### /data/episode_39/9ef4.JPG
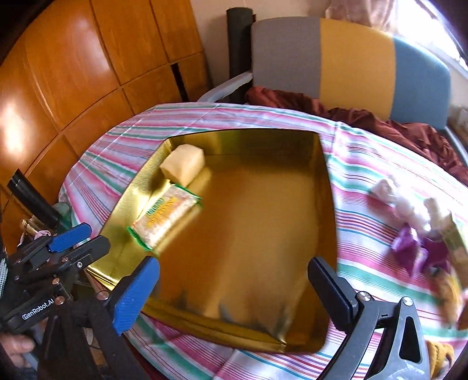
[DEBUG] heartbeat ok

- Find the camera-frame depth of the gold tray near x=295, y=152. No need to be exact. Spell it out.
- Two hundred seventy-three millimetres.
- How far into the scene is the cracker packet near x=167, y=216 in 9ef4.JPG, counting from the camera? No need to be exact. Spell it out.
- Two hundred twenty-nine millimetres.
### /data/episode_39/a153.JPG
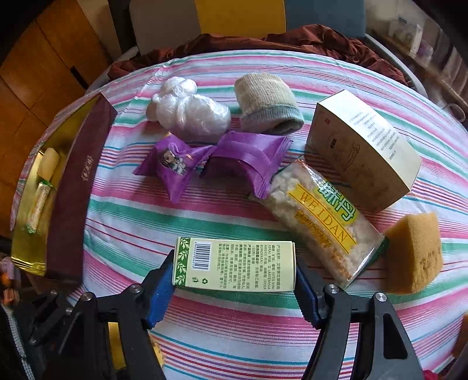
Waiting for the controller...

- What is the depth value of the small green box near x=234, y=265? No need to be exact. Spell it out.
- Ninety millimetres.
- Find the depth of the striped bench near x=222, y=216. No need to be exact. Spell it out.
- One hundred thirty-nine millimetres.
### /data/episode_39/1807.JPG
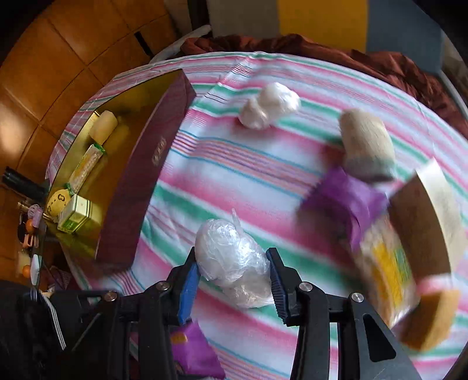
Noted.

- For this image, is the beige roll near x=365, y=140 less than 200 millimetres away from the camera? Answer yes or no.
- Yes.
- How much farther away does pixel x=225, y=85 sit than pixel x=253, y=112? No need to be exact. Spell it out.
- Seventy-one millimetres.
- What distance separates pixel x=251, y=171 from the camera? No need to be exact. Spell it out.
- One hundred seventy-one millimetres.
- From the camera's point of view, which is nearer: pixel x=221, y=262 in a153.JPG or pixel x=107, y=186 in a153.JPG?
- Pixel x=221, y=262 in a153.JPG.
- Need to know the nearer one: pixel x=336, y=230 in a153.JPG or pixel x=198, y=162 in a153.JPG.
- Pixel x=336, y=230 in a153.JPG.
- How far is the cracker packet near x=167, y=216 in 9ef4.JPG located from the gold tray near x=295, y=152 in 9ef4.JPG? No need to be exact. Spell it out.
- Two hundred twenty millimetres.
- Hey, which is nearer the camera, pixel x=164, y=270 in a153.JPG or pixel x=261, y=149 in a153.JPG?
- Pixel x=164, y=270 in a153.JPG.
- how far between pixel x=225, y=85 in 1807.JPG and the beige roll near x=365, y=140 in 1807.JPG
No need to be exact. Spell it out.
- Two hundred twenty-two millimetres.
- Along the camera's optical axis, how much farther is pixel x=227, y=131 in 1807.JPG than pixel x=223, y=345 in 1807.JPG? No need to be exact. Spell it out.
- Seventy-seven millimetres.
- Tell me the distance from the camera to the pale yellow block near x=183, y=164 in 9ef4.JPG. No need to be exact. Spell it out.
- Two hundred seventy-six millimetres.
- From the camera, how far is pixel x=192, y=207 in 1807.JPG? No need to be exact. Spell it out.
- One hundred seventy millimetres.
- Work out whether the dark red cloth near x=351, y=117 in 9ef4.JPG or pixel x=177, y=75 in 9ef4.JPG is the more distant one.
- Pixel x=177, y=75 in 9ef4.JPG.
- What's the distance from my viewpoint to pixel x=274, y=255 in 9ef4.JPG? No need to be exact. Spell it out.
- One hundred ninety-four millimetres.
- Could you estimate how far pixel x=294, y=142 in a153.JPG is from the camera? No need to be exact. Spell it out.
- One hundred fifty-seven millimetres.
